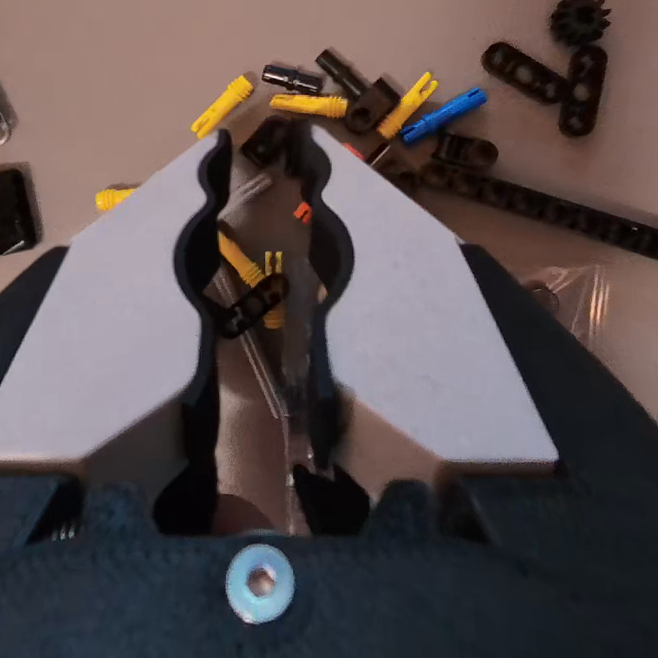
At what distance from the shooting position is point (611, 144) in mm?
150

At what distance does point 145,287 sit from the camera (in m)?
0.084

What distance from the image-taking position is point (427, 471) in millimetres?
70

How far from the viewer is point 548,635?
56mm

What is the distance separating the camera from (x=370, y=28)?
0.140 meters

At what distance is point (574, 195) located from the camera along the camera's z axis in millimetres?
153

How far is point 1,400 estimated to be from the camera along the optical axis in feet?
0.227

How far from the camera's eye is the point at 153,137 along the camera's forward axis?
14.8cm

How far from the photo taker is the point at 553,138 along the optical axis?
149 mm
